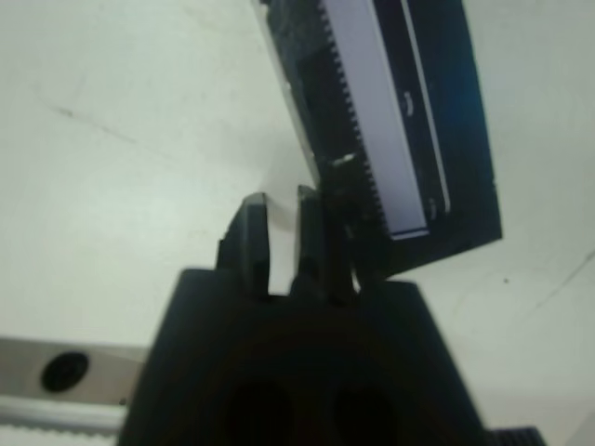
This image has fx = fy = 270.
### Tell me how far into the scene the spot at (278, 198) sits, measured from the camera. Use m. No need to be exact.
0.11

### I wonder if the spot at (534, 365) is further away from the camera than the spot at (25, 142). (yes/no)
Yes

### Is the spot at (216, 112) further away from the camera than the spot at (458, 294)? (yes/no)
No

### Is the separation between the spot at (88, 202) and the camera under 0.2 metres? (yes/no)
Yes

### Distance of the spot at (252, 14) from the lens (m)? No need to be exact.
0.09

